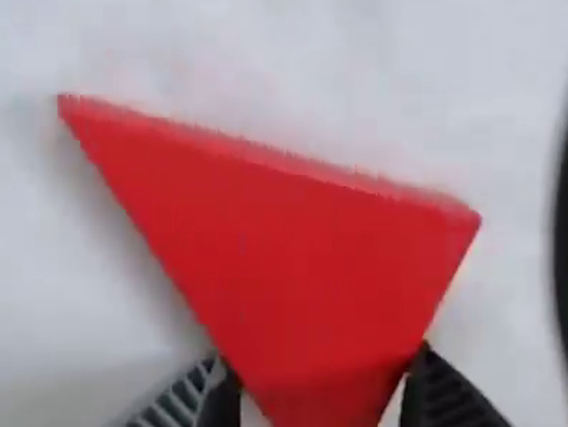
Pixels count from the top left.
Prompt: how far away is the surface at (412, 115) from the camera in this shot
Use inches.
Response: Looks like 4.2 in.

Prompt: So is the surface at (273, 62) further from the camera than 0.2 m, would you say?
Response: No

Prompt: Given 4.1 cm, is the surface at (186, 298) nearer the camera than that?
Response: No

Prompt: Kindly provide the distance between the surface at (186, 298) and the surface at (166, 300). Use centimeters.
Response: Roughly 0.5 cm in a straight line.

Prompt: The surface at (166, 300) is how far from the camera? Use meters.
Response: 0.102 m or so.

